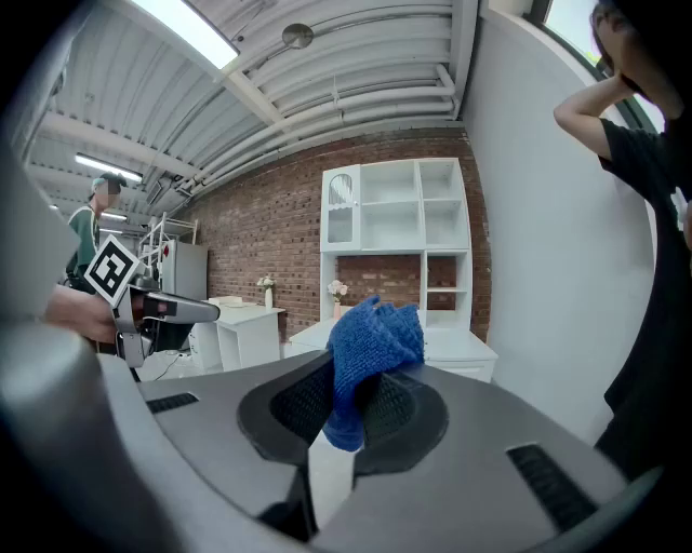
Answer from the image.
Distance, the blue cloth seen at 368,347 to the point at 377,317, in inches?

That's roughly 0.7 inches.

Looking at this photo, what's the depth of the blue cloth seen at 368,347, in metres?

Depth: 0.079 metres.

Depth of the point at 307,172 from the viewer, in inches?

Roughly 64.7 inches from the viewpoint.

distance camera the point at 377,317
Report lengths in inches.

Somewhere near 3.5 inches.

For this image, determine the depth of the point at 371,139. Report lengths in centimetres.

The depth is 143.2 centimetres.

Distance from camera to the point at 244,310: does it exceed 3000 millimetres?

no

